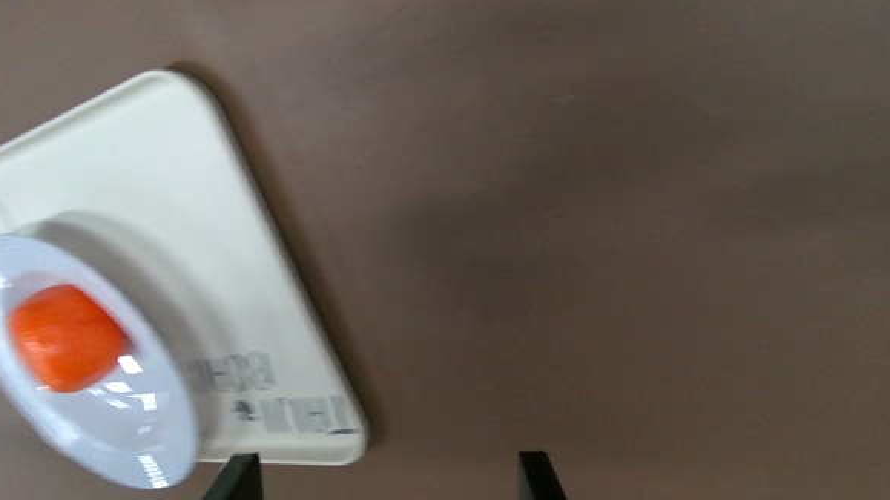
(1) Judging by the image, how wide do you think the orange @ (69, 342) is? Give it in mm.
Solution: Roughly 72 mm.
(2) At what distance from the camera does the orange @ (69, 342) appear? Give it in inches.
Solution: Close to 15.9 in.
